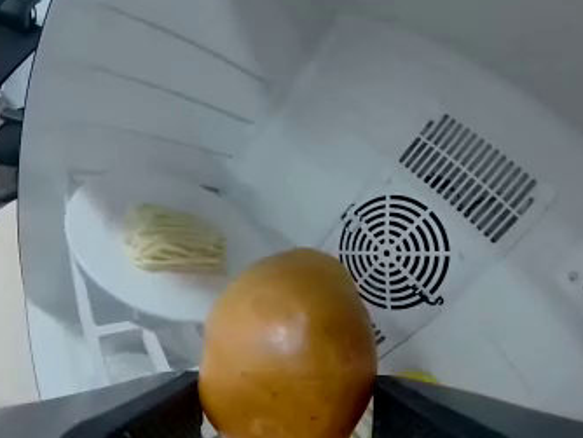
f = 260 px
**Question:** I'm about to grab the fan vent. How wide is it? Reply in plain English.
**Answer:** The fan vent measures 7.8 cm across.

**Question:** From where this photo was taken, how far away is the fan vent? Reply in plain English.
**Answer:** Relative to the camera, the fan vent sits at a depth of 17.1 cm.

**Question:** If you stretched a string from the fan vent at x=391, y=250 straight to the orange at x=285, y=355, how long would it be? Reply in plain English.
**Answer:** Measured in 3D, the distance from the fan vent to the orange is 12.5 cm.

